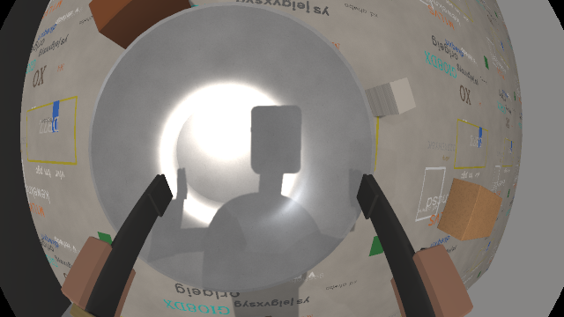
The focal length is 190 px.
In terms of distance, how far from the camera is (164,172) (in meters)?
0.122

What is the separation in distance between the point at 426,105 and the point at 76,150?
13.80 inches

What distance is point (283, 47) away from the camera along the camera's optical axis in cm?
10.6

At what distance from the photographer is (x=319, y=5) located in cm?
12.7

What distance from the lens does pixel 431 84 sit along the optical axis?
15.6 centimetres

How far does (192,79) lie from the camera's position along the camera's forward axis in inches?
4.47

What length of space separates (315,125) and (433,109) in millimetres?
149

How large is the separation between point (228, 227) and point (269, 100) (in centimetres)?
9.6

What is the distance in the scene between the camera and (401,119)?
153mm

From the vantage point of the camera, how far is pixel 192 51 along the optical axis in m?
0.102

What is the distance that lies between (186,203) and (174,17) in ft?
0.409

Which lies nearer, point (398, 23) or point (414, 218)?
point (398, 23)

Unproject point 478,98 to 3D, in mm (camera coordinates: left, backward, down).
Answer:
(-312, -179, -96)

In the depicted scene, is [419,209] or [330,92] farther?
[419,209]

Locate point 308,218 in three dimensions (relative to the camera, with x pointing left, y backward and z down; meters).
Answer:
(-0.019, -0.129, 0.042)

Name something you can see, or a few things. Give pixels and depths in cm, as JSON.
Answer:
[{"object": "block", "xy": [390, 98], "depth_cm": 11.7}, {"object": "box", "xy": [470, 211], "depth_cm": 14.4}, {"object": "bowl", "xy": [233, 144], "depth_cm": 12.8}]

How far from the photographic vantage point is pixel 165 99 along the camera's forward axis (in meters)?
0.111

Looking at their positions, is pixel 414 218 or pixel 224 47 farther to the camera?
pixel 414 218
